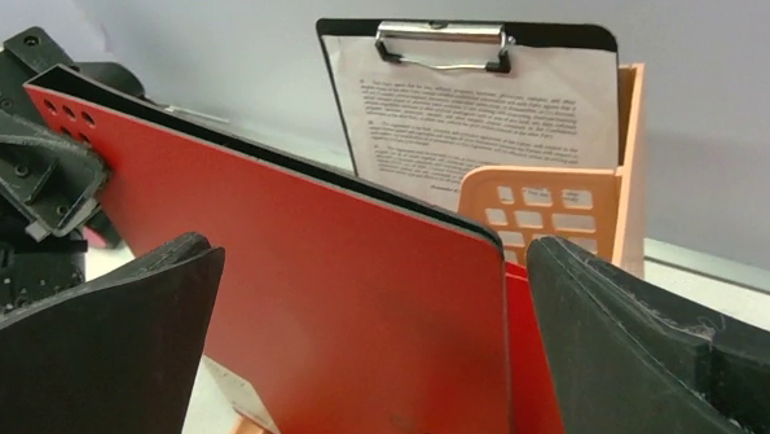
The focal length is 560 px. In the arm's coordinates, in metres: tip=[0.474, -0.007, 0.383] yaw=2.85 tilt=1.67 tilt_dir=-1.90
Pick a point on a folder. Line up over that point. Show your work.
Folder: pixel (357, 351)
Spot straight below the gripper: (439, 378)
Gap right in the image ≈ -0.036 m
Gap up in the image ≈ 0.022 m
Image right, in the arm's axes = (cos(yaw), sin(yaw)) = (cos(2.85), sin(2.85)) = (-0.958, 0.287)
Image up, in the arm's axes = (-sin(yaw), cos(yaw)) = (-0.287, -0.958)
Move = gap right × image right + gap up × image up = -0.036 × (-0.958, 0.287) + 0.022 × (-0.287, -0.958) = (0.028, -0.031) m
New position = tip + move = (0.474, -0.007) + (0.028, -0.031) = (0.502, -0.038) m
Distance to move = √(0.028² + (-0.031)²) = 0.042 m
Lined up already (within 0.02 m)? 0.042 ≥ 0.02, so no
